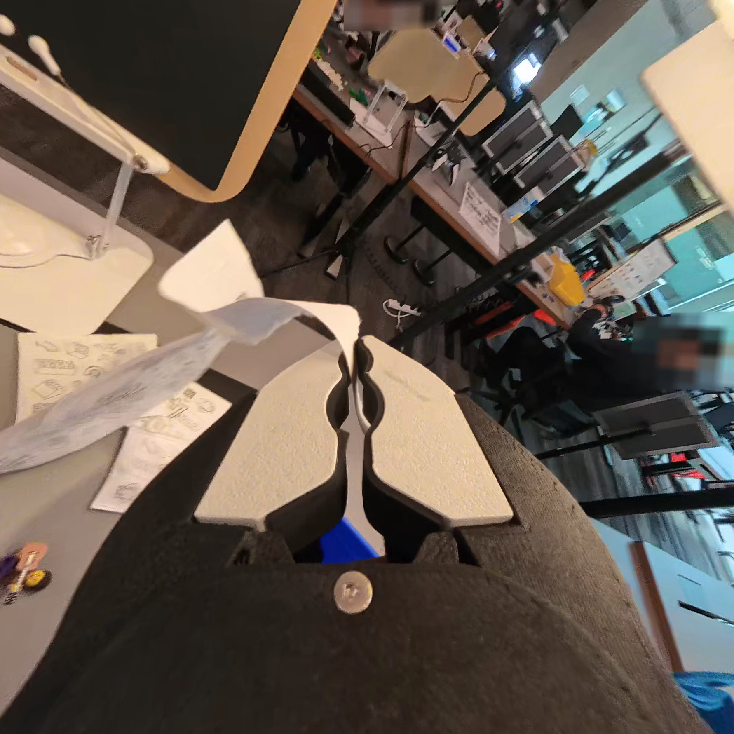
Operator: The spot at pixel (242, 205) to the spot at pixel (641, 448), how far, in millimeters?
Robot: 2140 mm
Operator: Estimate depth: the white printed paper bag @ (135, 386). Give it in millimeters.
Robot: 238 mm
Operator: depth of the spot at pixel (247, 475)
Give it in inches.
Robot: 2.8 in
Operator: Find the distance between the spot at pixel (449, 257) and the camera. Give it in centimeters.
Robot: 315.7 cm
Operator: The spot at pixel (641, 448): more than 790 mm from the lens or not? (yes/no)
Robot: Yes
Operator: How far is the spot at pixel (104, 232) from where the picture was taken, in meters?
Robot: 0.348 m
